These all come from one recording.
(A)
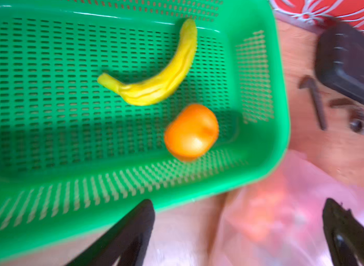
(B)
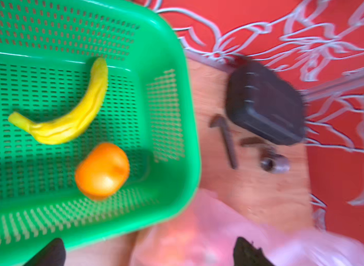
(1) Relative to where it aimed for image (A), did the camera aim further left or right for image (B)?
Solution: right
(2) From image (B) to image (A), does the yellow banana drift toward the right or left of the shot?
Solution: right
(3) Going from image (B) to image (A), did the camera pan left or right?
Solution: left
